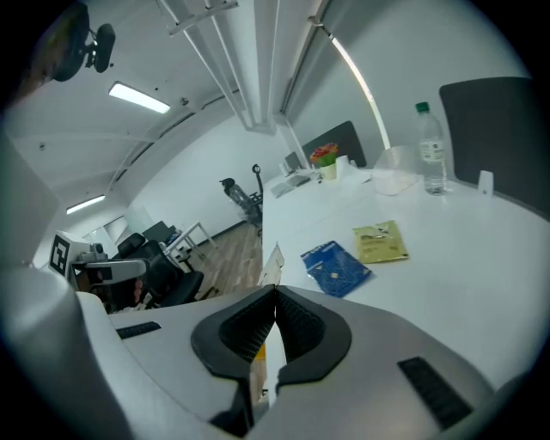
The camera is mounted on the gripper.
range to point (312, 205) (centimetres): 50
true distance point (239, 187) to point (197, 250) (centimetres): 208
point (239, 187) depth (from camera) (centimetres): 214
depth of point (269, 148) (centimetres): 281
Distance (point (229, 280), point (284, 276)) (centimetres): 164
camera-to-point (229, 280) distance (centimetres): 161
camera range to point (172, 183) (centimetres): 286
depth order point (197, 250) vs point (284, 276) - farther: point (197, 250)
